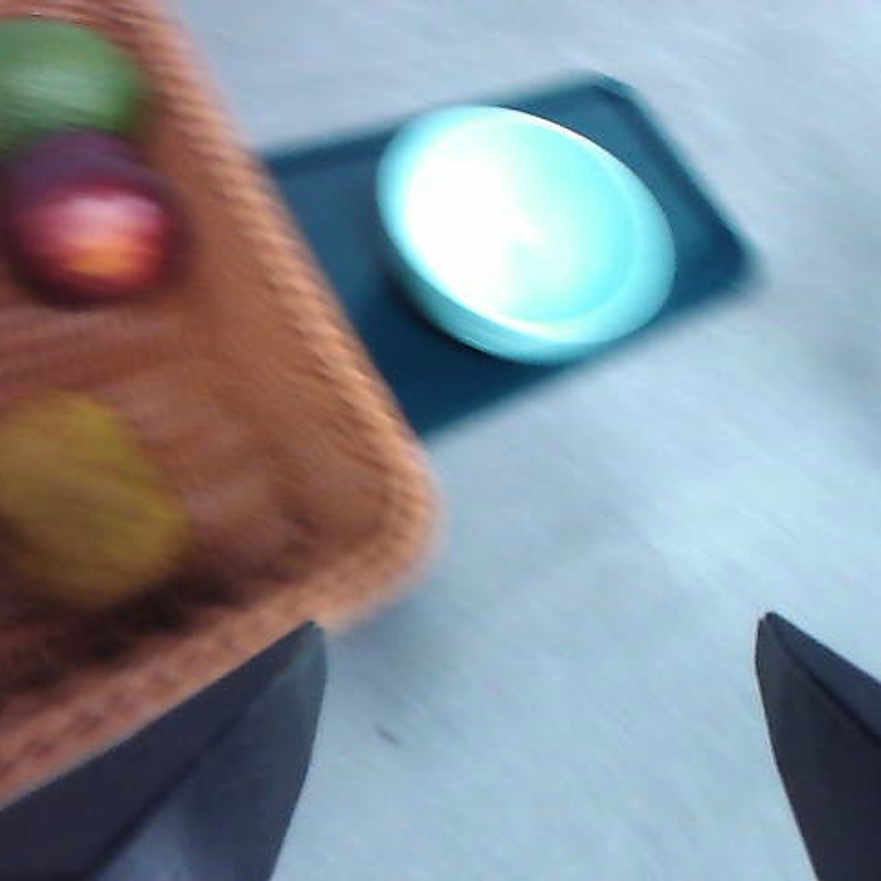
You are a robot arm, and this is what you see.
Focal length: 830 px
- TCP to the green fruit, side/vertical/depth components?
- 18.6 cm to the left, 8.9 cm up, 22.6 cm forward
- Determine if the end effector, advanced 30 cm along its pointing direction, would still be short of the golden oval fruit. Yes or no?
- no
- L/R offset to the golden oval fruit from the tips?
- 14.0 cm to the left
